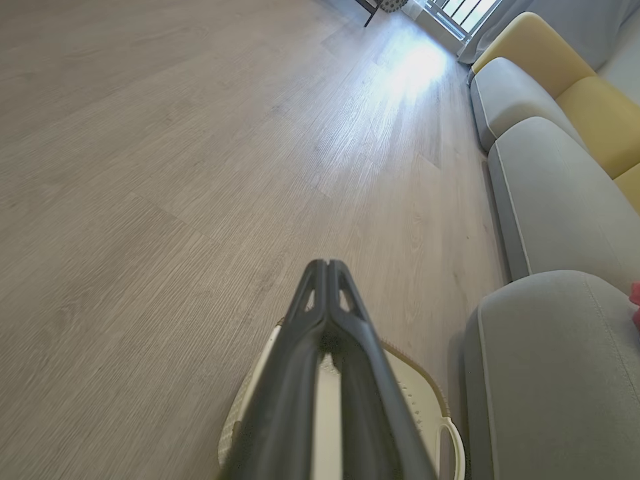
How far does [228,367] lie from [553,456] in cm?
49.1

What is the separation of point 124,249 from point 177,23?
81.6cm

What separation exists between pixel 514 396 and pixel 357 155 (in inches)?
31.48

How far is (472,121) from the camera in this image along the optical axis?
2.064m

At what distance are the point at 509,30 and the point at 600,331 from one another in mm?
2823

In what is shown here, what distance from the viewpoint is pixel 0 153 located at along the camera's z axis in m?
0.518

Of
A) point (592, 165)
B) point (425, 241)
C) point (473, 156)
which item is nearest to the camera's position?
point (425, 241)

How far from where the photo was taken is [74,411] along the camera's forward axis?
0.398 m

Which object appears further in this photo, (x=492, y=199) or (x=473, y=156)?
(x=473, y=156)

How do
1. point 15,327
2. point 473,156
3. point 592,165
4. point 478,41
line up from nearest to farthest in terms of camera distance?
point 15,327 → point 592,165 → point 473,156 → point 478,41

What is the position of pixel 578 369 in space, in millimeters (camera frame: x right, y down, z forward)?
(399, 201, 479)

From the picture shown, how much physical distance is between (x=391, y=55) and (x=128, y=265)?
2044 mm

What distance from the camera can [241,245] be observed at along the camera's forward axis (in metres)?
0.648

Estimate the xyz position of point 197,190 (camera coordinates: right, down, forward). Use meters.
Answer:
(-0.248, -0.101, 0.669)

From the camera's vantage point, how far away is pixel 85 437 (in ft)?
1.279

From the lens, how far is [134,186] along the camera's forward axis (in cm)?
60.4

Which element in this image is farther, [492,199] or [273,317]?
[492,199]

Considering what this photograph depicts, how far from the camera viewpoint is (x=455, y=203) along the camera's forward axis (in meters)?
1.253

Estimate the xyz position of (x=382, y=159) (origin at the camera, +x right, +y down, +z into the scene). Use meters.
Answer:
(0.220, -0.287, 1.142)

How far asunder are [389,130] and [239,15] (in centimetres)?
72.4

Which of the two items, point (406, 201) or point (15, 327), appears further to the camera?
point (406, 201)

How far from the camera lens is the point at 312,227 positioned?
0.778 meters

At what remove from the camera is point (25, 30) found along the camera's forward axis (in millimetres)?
676
